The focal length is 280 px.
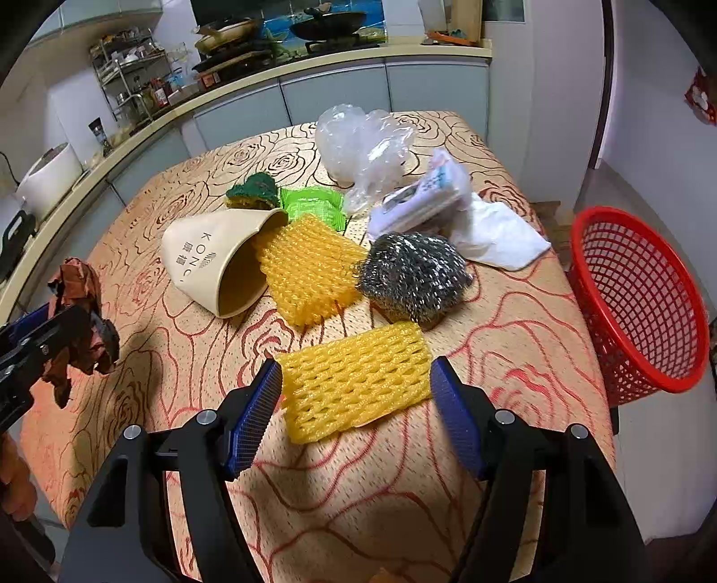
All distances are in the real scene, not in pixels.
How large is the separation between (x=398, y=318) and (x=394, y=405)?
0.05m

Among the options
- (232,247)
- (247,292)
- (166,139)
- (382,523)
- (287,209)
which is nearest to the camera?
(382,523)

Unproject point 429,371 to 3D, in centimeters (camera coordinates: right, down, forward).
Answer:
(3.5, 3.7, 12.5)

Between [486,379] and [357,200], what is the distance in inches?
6.36

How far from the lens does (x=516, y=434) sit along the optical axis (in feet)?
0.21

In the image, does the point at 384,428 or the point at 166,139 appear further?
the point at 166,139

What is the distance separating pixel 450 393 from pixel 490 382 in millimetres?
49

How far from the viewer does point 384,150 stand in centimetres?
19.7

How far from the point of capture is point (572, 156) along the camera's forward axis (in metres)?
0.64

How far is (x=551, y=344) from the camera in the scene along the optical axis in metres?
0.13

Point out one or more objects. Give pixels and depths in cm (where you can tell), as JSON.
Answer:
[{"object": "red mesh basket", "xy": [641, 305]}, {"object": "yellow foam net", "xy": [353, 381]}, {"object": "steel scourer", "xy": [412, 273], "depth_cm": 12.8}, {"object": "beige paper cup", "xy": [215, 265], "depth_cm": 15.7}, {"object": "clear plastic bag", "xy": [363, 143]}, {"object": "tissue pack", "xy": [426, 197], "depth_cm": 14.2}]

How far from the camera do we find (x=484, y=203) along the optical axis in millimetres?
161

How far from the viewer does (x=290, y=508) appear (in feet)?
0.33

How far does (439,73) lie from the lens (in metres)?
0.69

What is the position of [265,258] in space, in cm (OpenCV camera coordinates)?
(-5.9, -2.3, 17.4)

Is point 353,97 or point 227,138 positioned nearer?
point 353,97

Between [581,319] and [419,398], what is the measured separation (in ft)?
0.39

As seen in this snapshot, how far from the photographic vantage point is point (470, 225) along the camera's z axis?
156mm
